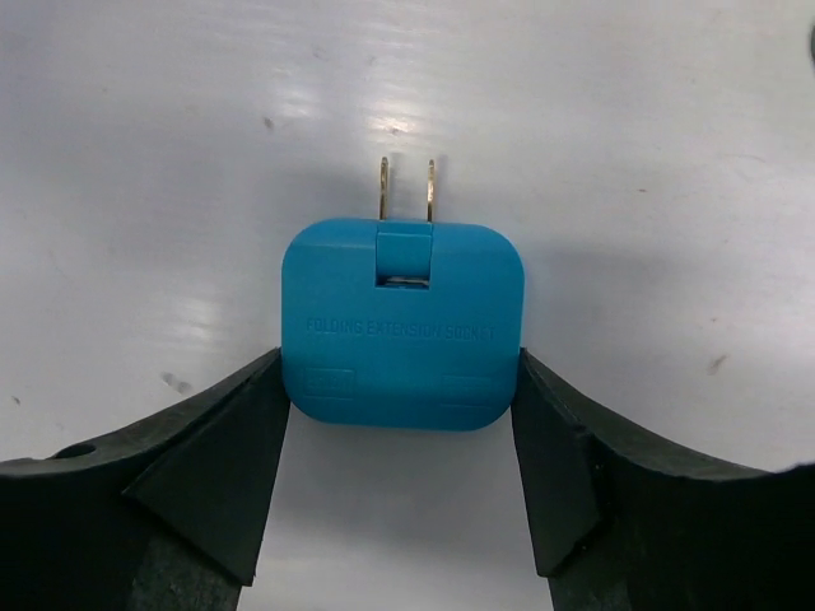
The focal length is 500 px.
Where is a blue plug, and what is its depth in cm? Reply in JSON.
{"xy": [403, 311], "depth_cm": 13.0}
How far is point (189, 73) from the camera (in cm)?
13.9
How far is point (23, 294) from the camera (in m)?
0.151
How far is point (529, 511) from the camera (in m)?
0.123
